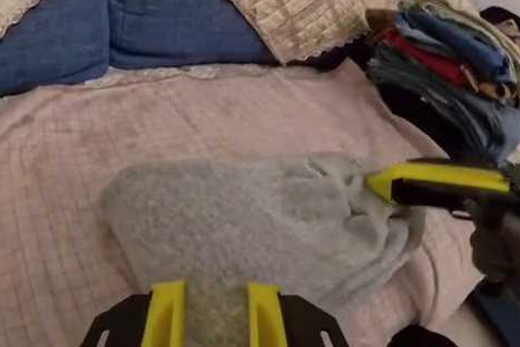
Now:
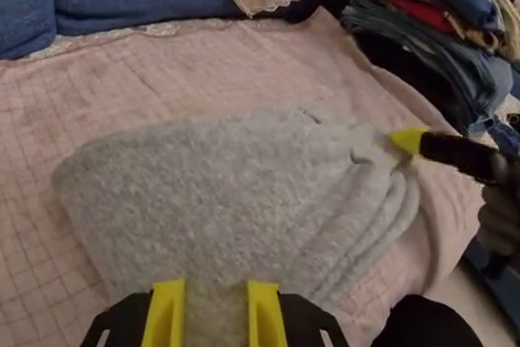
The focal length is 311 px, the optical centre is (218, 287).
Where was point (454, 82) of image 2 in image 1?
[467, 132]
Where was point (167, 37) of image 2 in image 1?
[208, 79]
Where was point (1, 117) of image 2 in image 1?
[60, 136]
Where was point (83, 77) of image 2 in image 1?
[134, 111]
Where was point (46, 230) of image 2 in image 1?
[98, 238]
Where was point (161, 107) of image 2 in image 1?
[201, 144]
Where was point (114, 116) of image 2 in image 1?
[160, 148]
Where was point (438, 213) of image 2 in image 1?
[444, 253]
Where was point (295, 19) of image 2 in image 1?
[324, 68]
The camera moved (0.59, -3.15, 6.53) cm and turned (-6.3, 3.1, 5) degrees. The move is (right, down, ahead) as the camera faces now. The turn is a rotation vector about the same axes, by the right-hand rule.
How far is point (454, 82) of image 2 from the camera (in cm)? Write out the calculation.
Same point in image 1: (467, 132)
Lens distortion: too large to triangulate
Depth by eye ≈ 65.1 cm
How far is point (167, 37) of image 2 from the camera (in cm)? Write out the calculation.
Same point in image 1: (208, 79)
Lens distortion: too large to triangulate
Depth by eye ≈ 64.6 cm
